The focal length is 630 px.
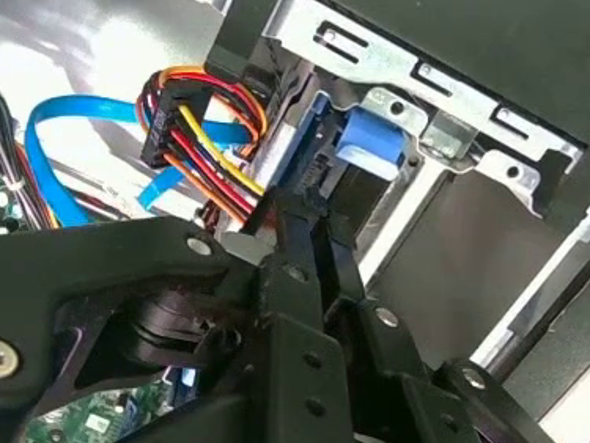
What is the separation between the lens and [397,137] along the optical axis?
0.169 m

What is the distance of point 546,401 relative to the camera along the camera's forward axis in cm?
17.8

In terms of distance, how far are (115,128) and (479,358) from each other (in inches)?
8.81

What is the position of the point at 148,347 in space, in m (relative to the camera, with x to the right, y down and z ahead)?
(-0.025, 0.022, 0.106)

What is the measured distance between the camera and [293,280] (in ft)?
0.391

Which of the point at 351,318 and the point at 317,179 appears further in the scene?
the point at 317,179

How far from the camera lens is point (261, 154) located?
19.1 centimetres

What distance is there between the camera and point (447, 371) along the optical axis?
0.118 metres

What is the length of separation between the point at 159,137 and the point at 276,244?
0.048 m

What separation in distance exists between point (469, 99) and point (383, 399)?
0.080 metres

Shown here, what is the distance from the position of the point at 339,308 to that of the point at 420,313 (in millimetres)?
148

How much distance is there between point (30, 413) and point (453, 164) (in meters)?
0.132

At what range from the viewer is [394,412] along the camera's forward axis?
0.099 metres

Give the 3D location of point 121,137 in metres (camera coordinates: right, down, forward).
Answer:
(-0.091, -0.044, 0.327)

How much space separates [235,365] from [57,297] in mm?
30

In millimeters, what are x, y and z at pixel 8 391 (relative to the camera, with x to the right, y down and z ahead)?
(-30, 18, 63)

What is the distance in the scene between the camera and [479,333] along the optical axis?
0.628 ft

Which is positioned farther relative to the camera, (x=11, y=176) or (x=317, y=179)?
(x=11, y=176)

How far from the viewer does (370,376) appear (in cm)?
10.8

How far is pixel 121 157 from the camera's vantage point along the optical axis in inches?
13.07

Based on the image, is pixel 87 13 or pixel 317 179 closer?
pixel 317 179

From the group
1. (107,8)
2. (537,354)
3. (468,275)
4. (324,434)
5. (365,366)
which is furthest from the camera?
(107,8)

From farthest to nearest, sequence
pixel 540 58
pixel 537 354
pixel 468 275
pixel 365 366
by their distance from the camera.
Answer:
pixel 468 275 > pixel 537 354 > pixel 540 58 > pixel 365 366
